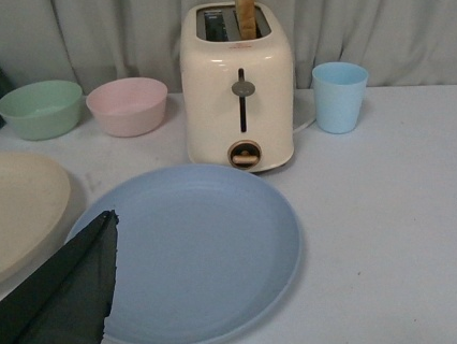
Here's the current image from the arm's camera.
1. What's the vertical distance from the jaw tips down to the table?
The tips are 268 millimetres up.
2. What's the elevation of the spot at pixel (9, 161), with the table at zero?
Its height is 18 millimetres.
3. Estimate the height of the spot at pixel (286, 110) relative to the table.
It's 83 millimetres up.
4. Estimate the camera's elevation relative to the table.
The camera is at 339 millimetres.
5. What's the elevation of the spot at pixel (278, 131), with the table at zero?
It's 63 millimetres up.
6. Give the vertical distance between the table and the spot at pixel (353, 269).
It's 0 millimetres up.
